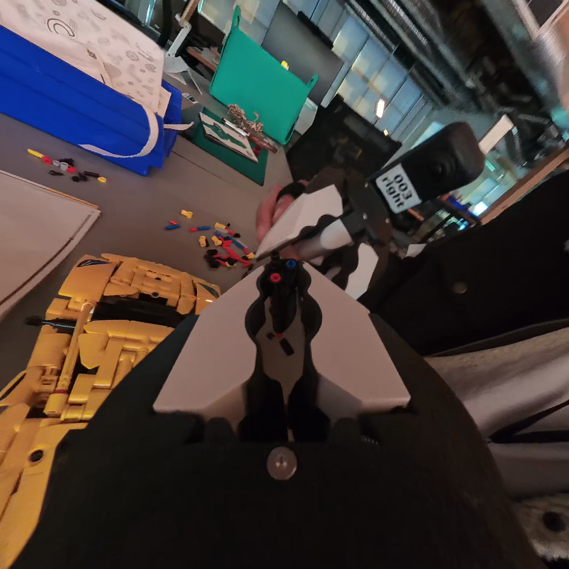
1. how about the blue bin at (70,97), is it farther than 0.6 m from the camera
Nope
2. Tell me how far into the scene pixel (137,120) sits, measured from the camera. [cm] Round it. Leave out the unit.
35
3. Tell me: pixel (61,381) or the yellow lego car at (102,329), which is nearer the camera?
pixel (61,381)
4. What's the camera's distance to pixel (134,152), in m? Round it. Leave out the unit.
0.38
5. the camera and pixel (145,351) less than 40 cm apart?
Yep
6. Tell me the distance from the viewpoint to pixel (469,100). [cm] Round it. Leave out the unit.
485
